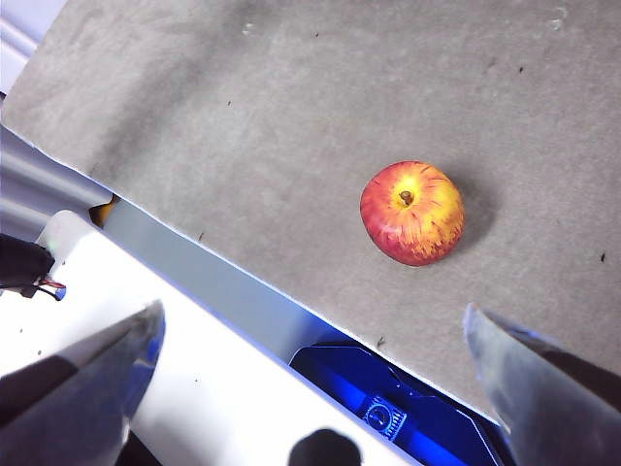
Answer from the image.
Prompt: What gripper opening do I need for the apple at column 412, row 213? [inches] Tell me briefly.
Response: Side to side, the width of the apple at column 412, row 213 is about 3.0 inches.

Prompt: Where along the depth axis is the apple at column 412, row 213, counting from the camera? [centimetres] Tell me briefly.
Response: The apple at column 412, row 213 lies at roughly 29.0 centimetres from the camera.

